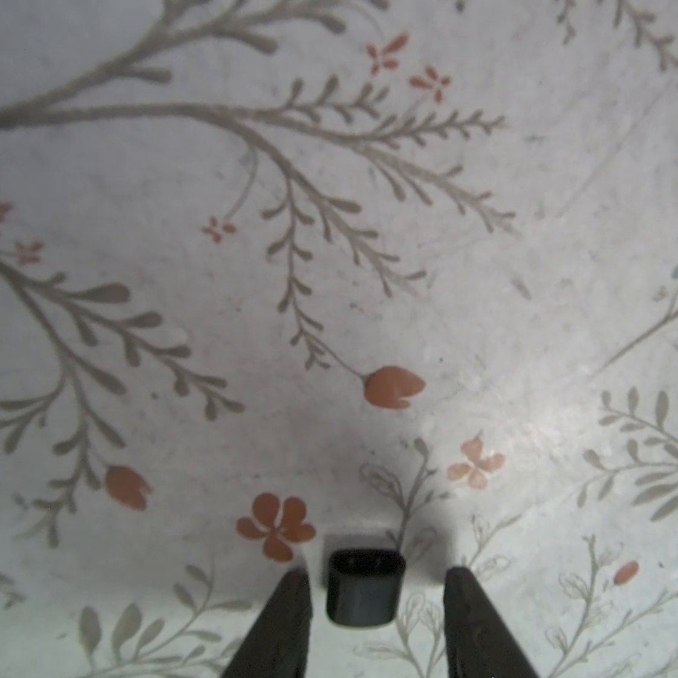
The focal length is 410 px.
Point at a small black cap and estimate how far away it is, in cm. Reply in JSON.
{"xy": [366, 588], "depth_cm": 9.0}
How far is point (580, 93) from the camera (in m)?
0.070
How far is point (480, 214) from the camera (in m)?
0.075
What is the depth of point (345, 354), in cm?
8.1
